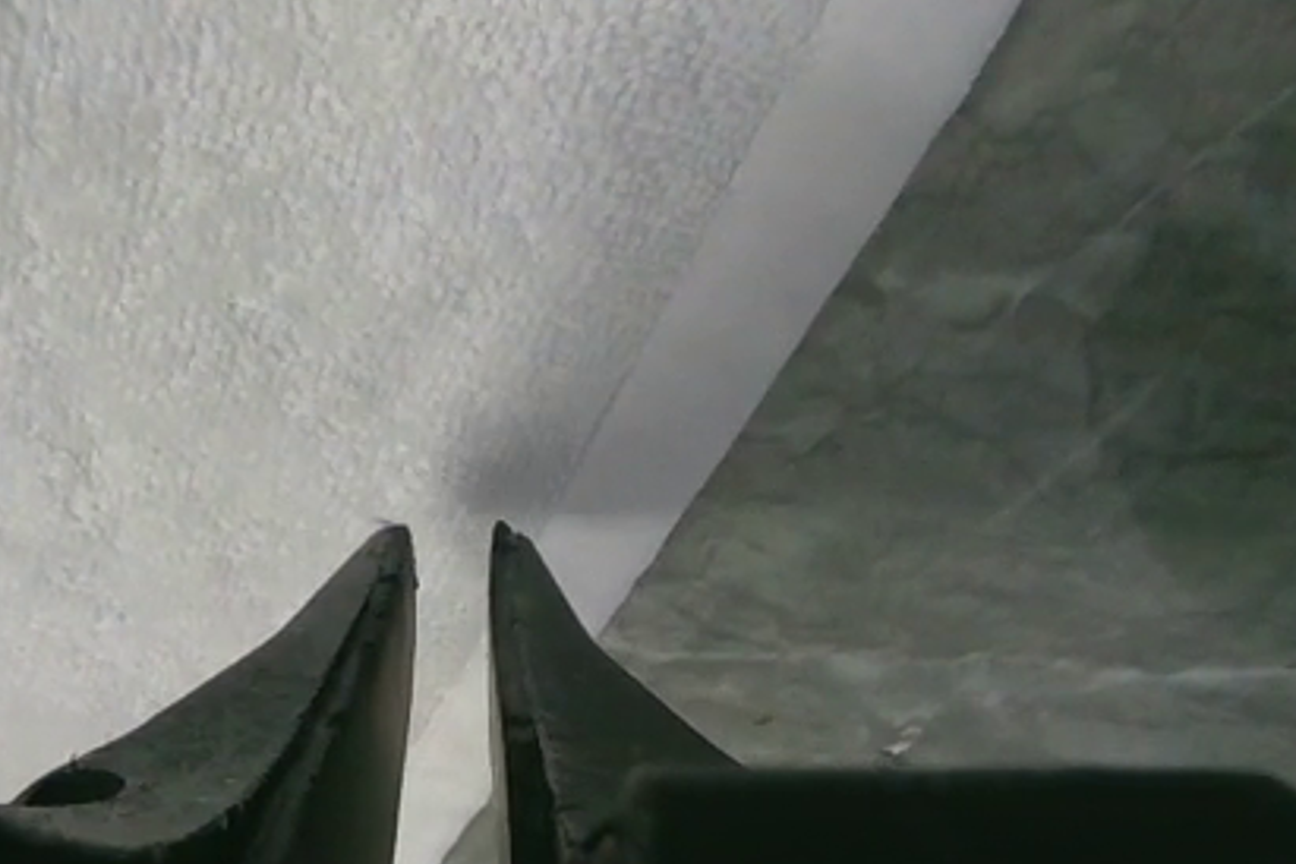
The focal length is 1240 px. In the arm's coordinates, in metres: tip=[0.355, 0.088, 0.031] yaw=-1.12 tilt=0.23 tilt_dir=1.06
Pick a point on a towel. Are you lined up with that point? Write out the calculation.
Towel: at (99, 130)
Where the gripper would land: (470, 459)
Offset right in the image ≈ -0.040 m
Offset up in the image ≈ 0.046 m
Image right, in the arm's axes = (cos(yaw), sin(yaw)) = (cos(-1.12), sin(-1.12)) = (0.436, -0.900)
Image up, in the arm's axes = (-sin(yaw), cos(yaw)) = (0.900, 0.436)
Move = offset right × image right + offset up × image up = -0.040 × (0.436, -0.900) + 0.046 × (0.900, 0.436) = (0.024, 0.056) m
Goal = tip + move = (0.355, 0.088) + (0.024, 0.056) = (0.379, 0.144) m
Distance to move = √(0.024² + 0.056²) = 0.061 m
Lined up (within 0.02 m)? 0.061 ≥ 0.02, so no
